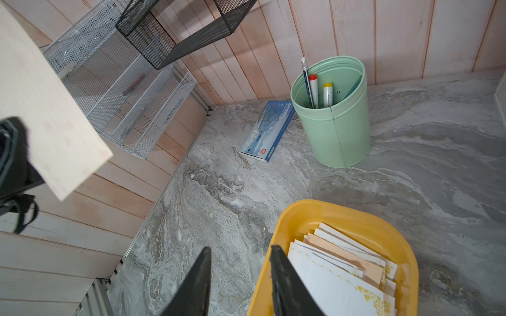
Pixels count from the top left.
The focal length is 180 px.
How long is the blue-covered booklet, measured along its longest visible side? Answer in centimetres. Number only.
18.7
Find the distance between the shallow rounded plastic storage box and the camera. Answer in centimetres. Number only.
30.6
